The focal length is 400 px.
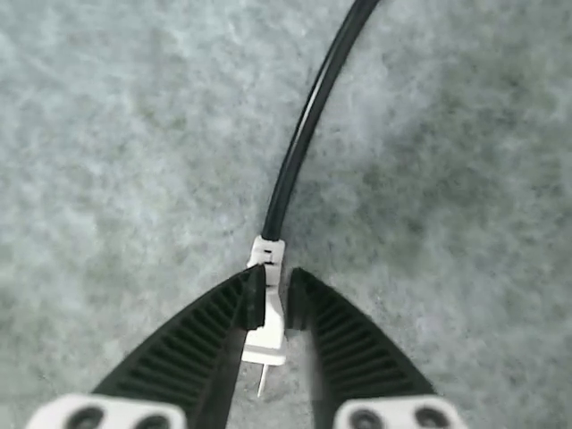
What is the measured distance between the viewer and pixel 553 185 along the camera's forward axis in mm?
116

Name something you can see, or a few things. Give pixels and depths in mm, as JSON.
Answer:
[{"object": "small white two-prong plug", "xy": [266, 342], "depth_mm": 129}]

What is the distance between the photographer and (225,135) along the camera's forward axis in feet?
0.38

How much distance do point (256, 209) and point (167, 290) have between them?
41 mm

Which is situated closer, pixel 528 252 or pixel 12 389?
pixel 528 252

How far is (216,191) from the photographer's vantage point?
0.12m

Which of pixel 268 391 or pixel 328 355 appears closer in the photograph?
pixel 328 355

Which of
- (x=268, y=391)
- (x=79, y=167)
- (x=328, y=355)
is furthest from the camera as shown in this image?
(x=268, y=391)

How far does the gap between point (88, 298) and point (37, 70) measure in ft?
0.23

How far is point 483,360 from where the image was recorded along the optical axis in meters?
0.14

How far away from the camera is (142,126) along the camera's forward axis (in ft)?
0.38

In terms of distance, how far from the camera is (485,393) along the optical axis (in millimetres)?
140

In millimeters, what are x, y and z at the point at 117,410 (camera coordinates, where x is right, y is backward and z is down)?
(-31, -72, 35)

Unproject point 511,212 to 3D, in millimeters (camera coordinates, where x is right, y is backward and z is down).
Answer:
(64, -119, -1)

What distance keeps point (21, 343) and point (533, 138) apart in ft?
0.58

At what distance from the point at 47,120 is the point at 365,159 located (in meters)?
0.09

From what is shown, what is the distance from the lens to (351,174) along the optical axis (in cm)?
11.7

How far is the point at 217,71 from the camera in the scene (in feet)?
0.36
